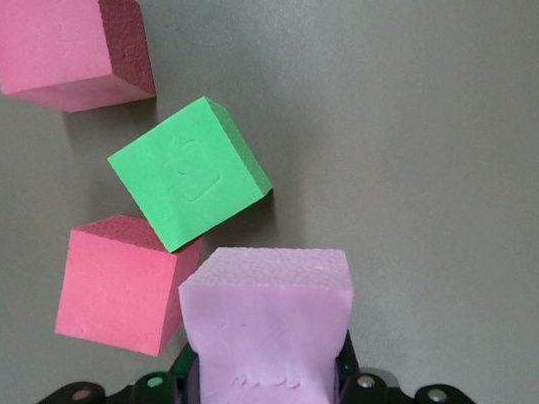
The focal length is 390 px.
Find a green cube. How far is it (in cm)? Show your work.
Position in the image: (192, 173)
Edges: (159, 123), (223, 220)
Span in the image = sqrt((223 - 159)^2 + (220 - 123)^2) = 116 px
True span: about 5.9 cm
Depth = focal length * true span / span in the image = 390 * 5.9 / 116 = 19.8 cm
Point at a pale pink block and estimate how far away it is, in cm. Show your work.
Position in the image: (265, 312)
Edges: (195, 350), (339, 350)
Span in the image = 339 - 195 = 144 px
True span: about 5.0 cm
Depth = focal length * true span / span in the image = 390 * 5.0 / 144 = 13.5 cm
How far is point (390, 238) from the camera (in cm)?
26.9
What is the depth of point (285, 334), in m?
0.133
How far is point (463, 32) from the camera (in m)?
0.249
